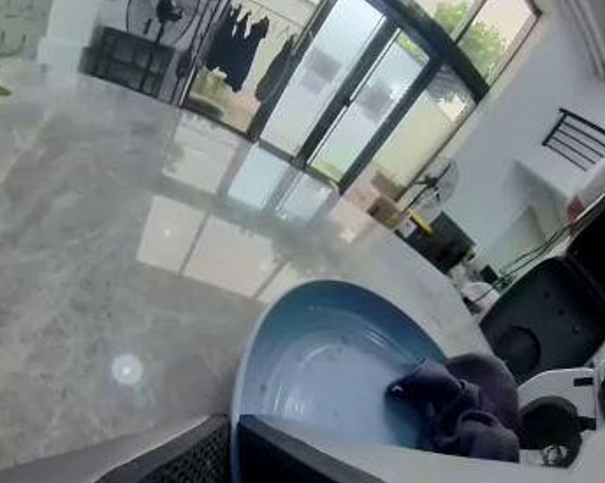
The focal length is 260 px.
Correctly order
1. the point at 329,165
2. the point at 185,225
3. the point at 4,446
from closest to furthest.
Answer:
the point at 4,446 < the point at 185,225 < the point at 329,165

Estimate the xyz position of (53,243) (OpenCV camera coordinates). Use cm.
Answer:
(-14.3, -0.5, 11.3)

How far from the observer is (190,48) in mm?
2150

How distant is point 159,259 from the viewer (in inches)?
6.32

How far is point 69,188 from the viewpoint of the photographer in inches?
5.93

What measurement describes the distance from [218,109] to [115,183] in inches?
132.86

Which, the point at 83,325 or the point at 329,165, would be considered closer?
the point at 83,325

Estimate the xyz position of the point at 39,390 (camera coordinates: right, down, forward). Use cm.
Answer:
(-10.2, 5.8, 6.1)

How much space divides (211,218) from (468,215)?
5.244 meters

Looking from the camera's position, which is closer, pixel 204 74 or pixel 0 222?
pixel 0 222

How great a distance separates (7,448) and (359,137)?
405.4 centimetres

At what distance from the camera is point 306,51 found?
9.608ft

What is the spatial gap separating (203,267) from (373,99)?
3.880 meters

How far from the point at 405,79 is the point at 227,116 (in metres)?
2.320

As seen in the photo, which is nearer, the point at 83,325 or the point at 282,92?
the point at 83,325

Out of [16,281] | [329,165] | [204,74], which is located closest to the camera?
[16,281]

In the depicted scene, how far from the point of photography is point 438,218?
4.013 metres

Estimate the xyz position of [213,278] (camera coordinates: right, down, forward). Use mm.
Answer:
(-62, 26, 181)

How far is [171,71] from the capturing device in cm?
233.7

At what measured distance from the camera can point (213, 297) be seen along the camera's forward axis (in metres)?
0.167

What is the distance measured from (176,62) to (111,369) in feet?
10.311

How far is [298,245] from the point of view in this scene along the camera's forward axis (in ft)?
1.010

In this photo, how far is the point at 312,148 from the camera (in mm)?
3651
